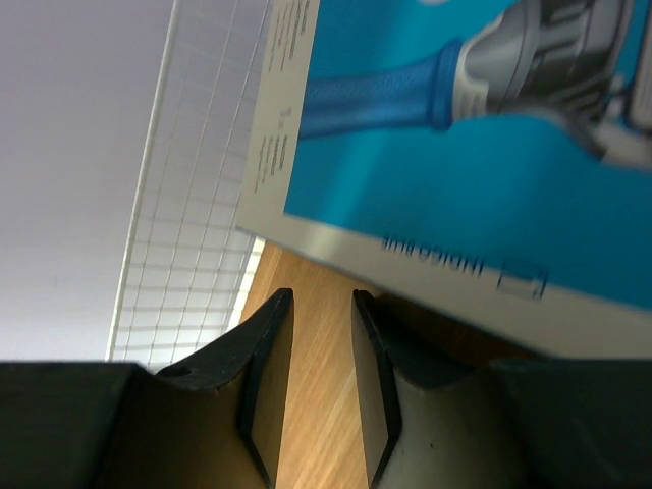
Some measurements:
depth from camera for the point at column 623, row 321
Measure in millimeters. Answer: about 56 millimetres
Which is nearest the camera out of the point at column 306, row 130 and the point at column 382, row 101? Answer: the point at column 382, row 101
What depth would a depth sensor at the camera report for the point at column 529, row 379 in millimeters? Answer: about 32 millimetres
For this image, determine the depth of the point at column 223, row 457. Measure in millimeters. Answer: about 61 millimetres
